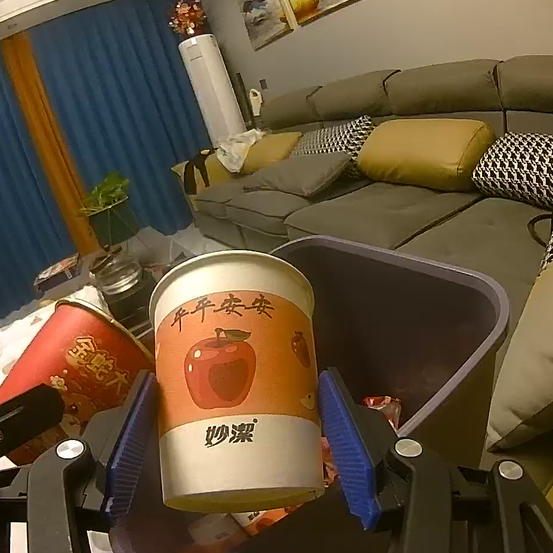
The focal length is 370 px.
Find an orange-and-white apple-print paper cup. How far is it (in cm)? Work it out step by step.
Position in the image: (231, 315)
Opposite edges: (159, 386), (316, 376)
Size in pixels = √((316 − 159)² + (386 − 376)²) = 157 px
True size ≈ 4.9 cm
Depth = focal length × true size / size in pixels = 370 × 4.9 / 157 = 11.5 cm
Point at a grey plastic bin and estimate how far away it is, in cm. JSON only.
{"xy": [411, 328], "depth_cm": 24.4}
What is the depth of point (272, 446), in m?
0.09
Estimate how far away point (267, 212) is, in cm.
168.1
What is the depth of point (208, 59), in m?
2.78
